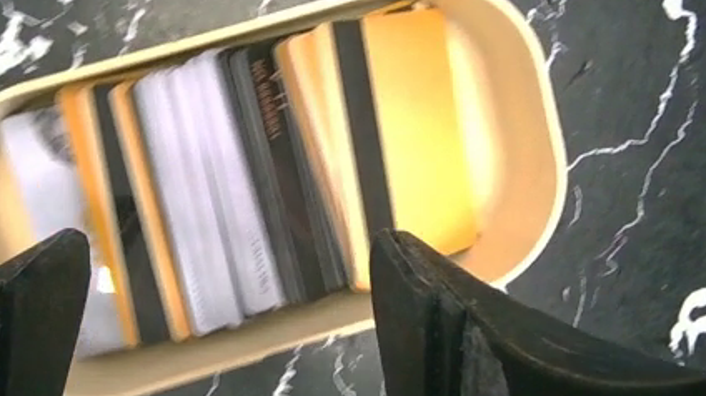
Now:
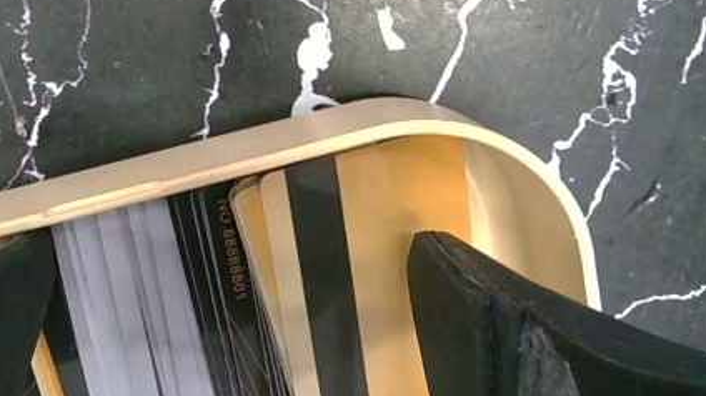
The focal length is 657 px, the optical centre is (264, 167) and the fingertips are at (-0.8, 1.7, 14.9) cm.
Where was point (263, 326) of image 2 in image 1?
[300, 154]
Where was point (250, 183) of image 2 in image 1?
[286, 41]
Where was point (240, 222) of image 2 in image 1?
[279, 68]
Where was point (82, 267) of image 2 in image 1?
[158, 108]
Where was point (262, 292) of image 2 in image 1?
[297, 124]
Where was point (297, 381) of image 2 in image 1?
[331, 193]
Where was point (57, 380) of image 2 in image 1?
[151, 194]
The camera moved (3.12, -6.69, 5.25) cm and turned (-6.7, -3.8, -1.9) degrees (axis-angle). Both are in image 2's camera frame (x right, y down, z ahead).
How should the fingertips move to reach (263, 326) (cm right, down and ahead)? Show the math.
In image 1: (300, 154)
Lens distortion: small
Without the rotation = (300, 154) rotated by (6.7, 3.8, 1.9) degrees = (346, 78)
Parallax in y = 78 - 326 = -248 px
Pixels from centre = 78 - 167 = -89 px
Depth = (focal length · move down - pixels from centre · move ahead) / parallax = (657 · (-6.69) - (-89) · 5.25) / (-248) = (-4395.33 - (-467.25)) / (-248) = -3928.08 / (-248) = 15.8 cm
Right of the camera = (x - centre x) · depth / focal length = (263 - 264) · 15.8 / 657 = 0.0 cm
Down from the camera = (y - centre y) · depth / focal length = (326 - 167) · 15.8 / 657 = 3.8 cm
From the fingertips = (right, down, depth) - fingertips = (0.0, 3.8, 15.8) - (-0.8, 1.7, 14.9) = (0.8, 2.1, 0.9) cm
Between the fingers? no
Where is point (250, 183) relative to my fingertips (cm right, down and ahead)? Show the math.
In image 1: (286, 41)
Lens distortion: small
Without the rotation = (286, 41) rotated by (6.7, 3.8, 1.9) degrees = (337, -40)
Parallax in y = -40 - 183 = -223 px
Pixels from centre = -40 - 167 = -207 px
Depth = (focal length · move down - pixels from centre · move ahead) / parallax = (657 · (-6.69) - (-207) · 5.25) / (-223) = (-4395.33 - (-1086.75)) / (-223) = -3308.58 / (-223) = 14.8 cm
Right of the camera = (x - centre x) · depth / focal length = (250 - 264) · 14.8 / 657 = -0.3 cm
Down from the camera = (y - centre y) · depth / focal length = (183 - 167) · 14.8 / 657 = 0.4 cm
From the fingertips = (right, down, depth) - fingertips = (-0.3, 0.4, 14.8) - (-0.8, 1.7, 14.9) = (0.5, -1.3, -0.1) cm
Between the fingers? maybe
